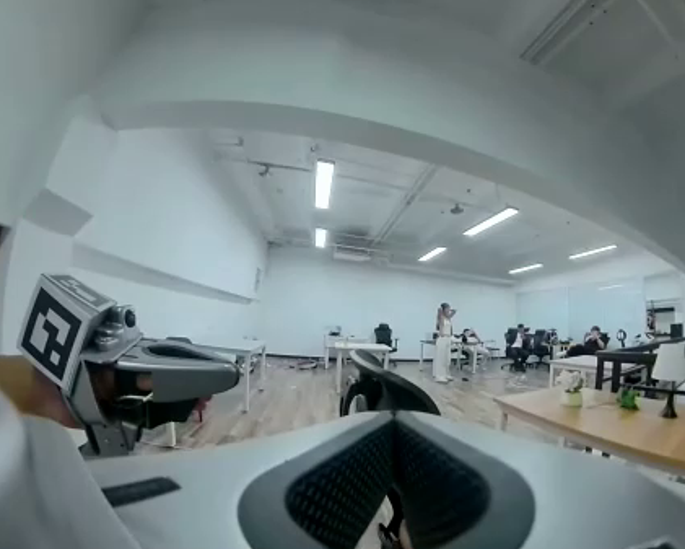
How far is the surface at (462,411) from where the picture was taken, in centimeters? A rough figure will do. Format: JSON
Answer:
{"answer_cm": 262}
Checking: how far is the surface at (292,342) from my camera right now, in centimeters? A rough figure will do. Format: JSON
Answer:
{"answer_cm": 591}
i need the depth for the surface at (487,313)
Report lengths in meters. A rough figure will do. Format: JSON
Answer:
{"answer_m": 5.89}
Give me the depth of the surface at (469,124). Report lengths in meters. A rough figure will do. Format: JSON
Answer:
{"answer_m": 1.14}
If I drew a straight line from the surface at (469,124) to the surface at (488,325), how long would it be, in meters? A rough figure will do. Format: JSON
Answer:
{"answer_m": 6.18}
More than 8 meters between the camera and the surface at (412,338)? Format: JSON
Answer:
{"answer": false}
